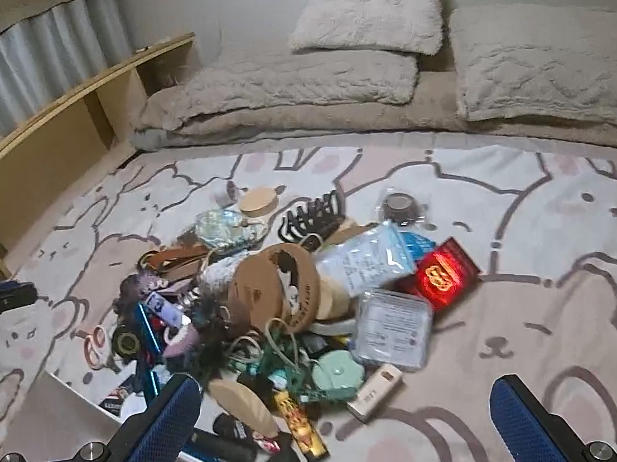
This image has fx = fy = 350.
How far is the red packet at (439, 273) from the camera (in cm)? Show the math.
Real span ≈ 6.0 cm
Edges: (423, 257), (461, 295)
Span in the image = √((461 − 423)² + (295 − 257)²) = 54 px
Distance = focal length × real span ÷ span in the image = 350 × 6.0 ÷ 54 = 38.9 cm
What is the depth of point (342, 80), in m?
0.70
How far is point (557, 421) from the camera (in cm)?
7.8
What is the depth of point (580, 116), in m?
0.54
